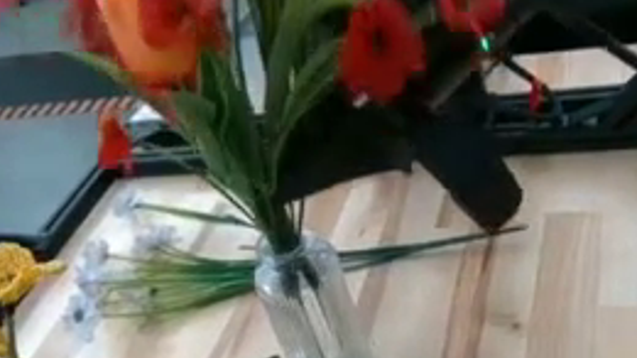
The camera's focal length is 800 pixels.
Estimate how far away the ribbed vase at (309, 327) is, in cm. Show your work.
Actual span ~ 4.9 cm
Opposite edges: (278, 339), (359, 310)
Span in pixels = sqrt((359 - 278)**2 + (339 - 310)**2) = 86 px
Distance from the camera = focal length * actual span / span in pixels = 800 * 4.9 / 86 = 45.6 cm
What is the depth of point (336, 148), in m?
0.377
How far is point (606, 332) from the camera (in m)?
0.520
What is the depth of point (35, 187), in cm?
261.0
